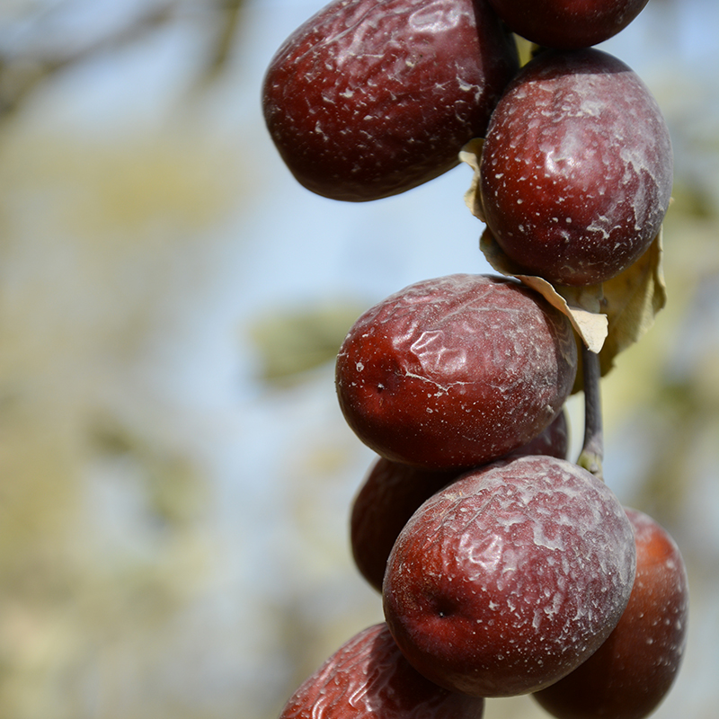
<question>I want to know how far the dark red fruit seen at (510, 577) is from the camera. Use m. Format: JSON</question>
<answer>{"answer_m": 0.129}</answer>
<question>quick q: the dried leaf seen at (634, 302) under 0.3 metres from the cam? Format: JSON</question>
<answer>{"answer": true}</answer>
<question>Now find how far the dark red fruit seen at (510, 577) is from the dried leaf seen at (634, 302). Use m. Format: JSON</question>
<answer>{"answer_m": 0.046}</answer>
<question>I'd like the distance from the camera to the curled dried leaf seen at (601, 302). Use m. Format: JSON</question>
<answer>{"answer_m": 0.156}</answer>
<question>What depth would a depth sensor at the camera report for the fruit stem seen at (591, 414)? Use m. Format: JSON</question>
<answer>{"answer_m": 0.148}</answer>
